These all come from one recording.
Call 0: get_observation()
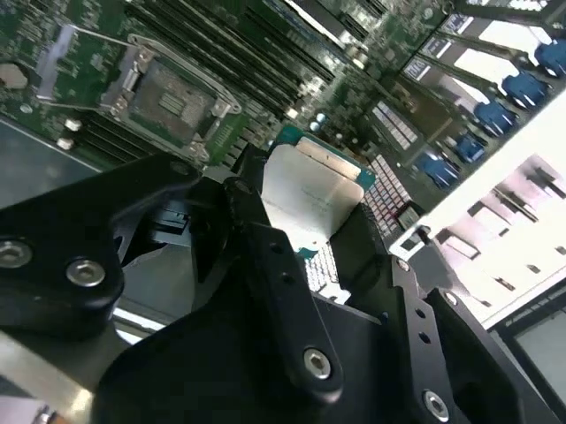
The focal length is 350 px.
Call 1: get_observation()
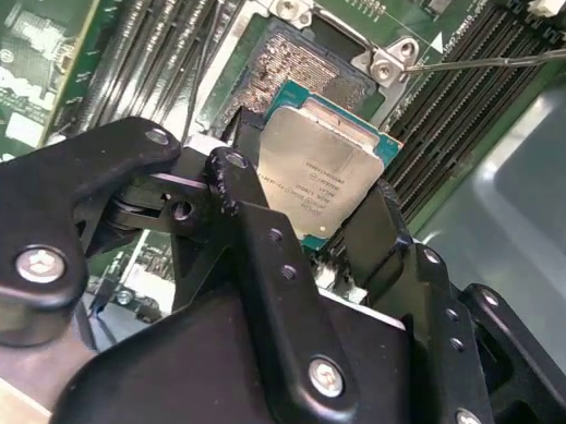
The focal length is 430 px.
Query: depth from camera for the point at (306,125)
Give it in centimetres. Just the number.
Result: 13.9
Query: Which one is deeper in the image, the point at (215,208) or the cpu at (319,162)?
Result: cpu at (319,162)
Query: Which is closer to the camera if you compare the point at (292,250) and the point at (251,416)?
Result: point at (251,416)
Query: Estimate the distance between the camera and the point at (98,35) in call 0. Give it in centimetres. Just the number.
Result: 26.7
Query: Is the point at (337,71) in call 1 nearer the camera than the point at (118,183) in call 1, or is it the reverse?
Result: point at (118,183) in call 1
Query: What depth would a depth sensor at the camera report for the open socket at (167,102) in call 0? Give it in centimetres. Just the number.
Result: 30.0
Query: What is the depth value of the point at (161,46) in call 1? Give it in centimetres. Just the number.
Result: 17.0
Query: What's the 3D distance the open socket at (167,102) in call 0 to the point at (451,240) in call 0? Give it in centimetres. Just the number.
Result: 34.0
